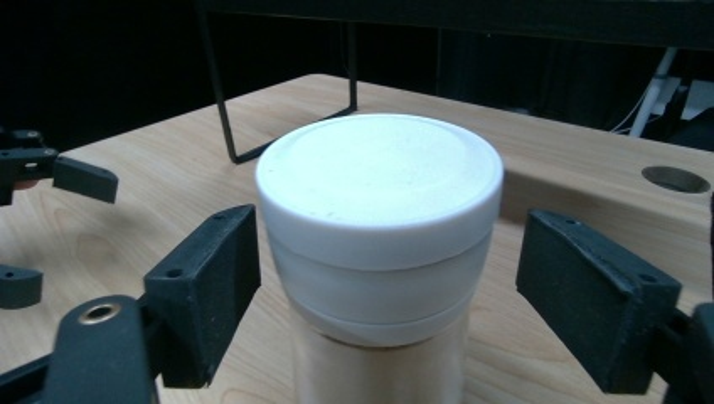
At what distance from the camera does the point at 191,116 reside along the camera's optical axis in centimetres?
36.7

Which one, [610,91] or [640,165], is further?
[610,91]

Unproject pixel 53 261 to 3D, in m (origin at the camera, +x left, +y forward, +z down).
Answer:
(0.160, 0.192, 0.032)

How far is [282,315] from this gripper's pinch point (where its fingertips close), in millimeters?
79

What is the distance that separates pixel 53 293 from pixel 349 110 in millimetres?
284

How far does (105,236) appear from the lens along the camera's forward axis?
0.209 meters

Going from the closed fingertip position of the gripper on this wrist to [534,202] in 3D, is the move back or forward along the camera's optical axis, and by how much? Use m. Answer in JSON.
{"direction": "forward", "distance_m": 0.116}

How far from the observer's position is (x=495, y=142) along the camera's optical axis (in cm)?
30.0

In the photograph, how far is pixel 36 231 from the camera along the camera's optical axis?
0.702ft

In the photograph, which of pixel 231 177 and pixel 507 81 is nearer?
pixel 231 177

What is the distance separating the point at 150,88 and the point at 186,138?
693 mm

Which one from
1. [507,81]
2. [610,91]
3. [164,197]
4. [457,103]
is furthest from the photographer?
[507,81]

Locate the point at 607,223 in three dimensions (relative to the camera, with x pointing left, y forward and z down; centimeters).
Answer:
(-14.5, 21.0, 1.2)

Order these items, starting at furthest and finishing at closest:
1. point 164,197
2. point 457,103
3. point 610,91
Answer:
point 610,91
point 457,103
point 164,197

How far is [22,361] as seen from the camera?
14.5cm

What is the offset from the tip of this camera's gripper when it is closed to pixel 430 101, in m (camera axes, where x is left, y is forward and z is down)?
(-0.068, 0.270, -0.111)

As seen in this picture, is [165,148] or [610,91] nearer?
[165,148]

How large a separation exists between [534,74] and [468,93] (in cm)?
35.2

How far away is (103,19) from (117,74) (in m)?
0.112

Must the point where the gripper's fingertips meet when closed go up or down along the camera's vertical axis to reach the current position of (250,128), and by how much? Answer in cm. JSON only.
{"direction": "up", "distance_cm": 7.6}

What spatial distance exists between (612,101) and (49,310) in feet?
5.842

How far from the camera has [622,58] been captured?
4.521 ft

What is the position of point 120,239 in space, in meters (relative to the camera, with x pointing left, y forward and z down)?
(0.134, 0.207, 0.022)

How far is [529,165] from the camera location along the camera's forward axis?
10.51 inches

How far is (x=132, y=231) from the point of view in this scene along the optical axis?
0.699 feet

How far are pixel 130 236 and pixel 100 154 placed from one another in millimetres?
134

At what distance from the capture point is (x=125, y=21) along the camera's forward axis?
0.806 metres
